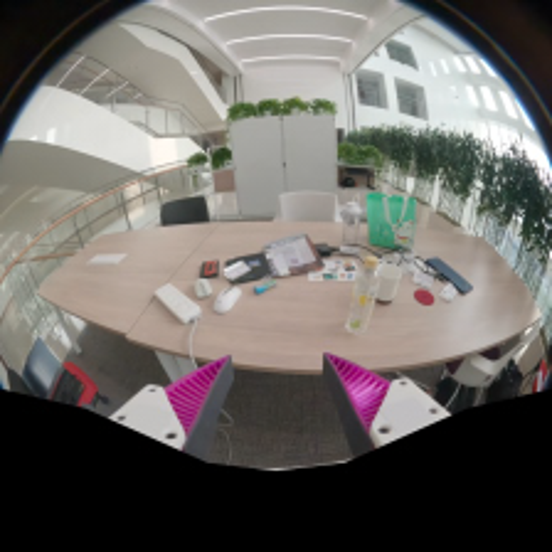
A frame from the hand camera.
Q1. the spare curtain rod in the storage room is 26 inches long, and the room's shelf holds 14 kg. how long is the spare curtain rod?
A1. 26 inches

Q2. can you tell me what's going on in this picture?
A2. a gripper with pink-lined fingers faces a wooden table scattered with small items, in a bright indoor space with chairs and lots of plants.

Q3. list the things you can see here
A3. table, chairs, green bag, clear bottle, papers, cables, plants, white cabinet, railing

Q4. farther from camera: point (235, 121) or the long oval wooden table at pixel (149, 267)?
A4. My answer is point (235, 121).

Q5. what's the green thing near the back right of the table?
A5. it's a green bag with light handles.

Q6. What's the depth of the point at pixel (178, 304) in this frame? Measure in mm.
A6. 664 millimeters, roughly.

